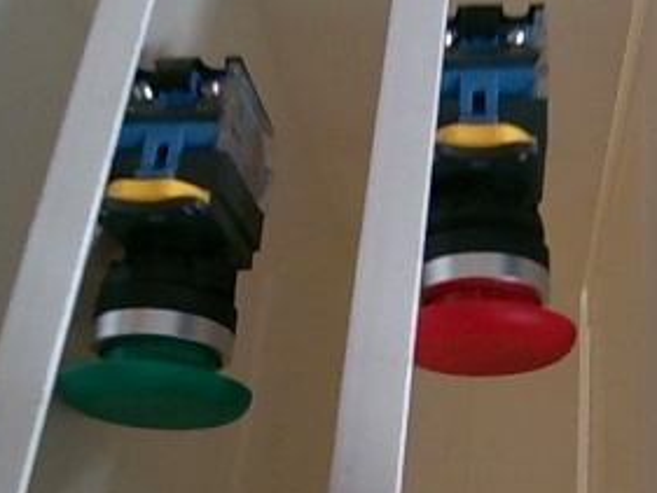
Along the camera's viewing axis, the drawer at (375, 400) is 0.155 metres out.
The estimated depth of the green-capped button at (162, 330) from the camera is 0.179 metres.
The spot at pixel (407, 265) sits 0.165 metres from the camera.
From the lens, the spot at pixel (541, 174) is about 0.184 metres away.
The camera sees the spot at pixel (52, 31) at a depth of 0.289 metres.
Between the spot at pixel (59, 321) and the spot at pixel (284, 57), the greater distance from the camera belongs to the spot at pixel (284, 57).
